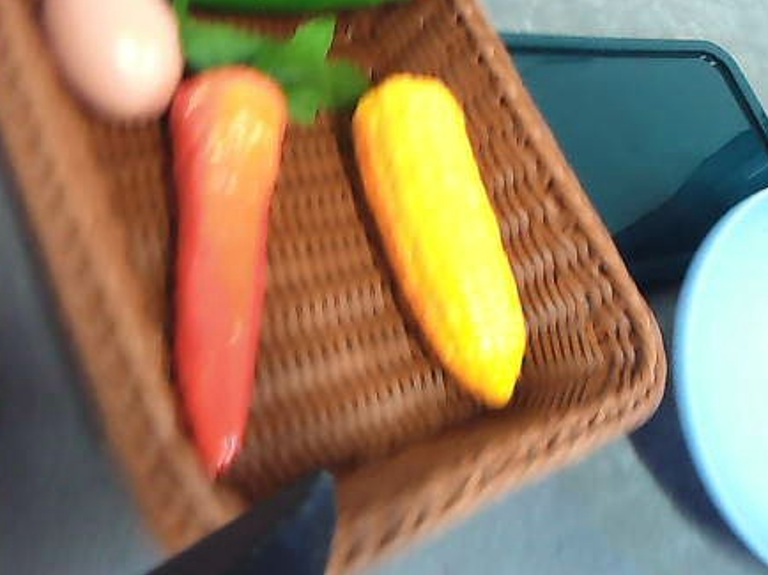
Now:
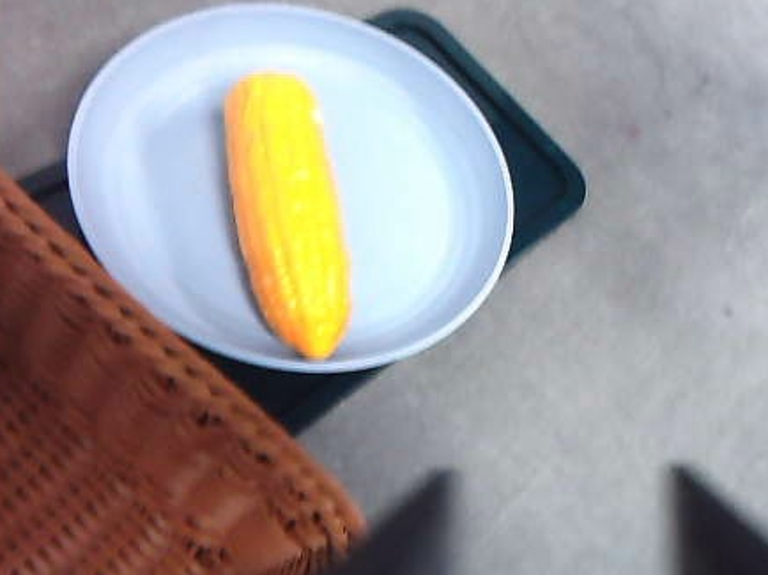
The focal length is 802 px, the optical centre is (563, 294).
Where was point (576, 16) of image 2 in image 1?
out of view
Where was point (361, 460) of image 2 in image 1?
hidden
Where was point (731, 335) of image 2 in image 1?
out of view
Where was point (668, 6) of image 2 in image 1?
out of view
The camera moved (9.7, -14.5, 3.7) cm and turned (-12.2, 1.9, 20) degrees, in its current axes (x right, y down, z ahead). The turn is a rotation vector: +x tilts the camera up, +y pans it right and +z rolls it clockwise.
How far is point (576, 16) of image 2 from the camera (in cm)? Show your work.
Same point in image 1: out of view, so can't triangulate
Estimated depth ≈ 55.9 cm
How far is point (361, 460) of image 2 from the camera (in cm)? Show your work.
Same point in image 1: hidden, so can't triangulate
Estimated depth ≈ 36.3 cm
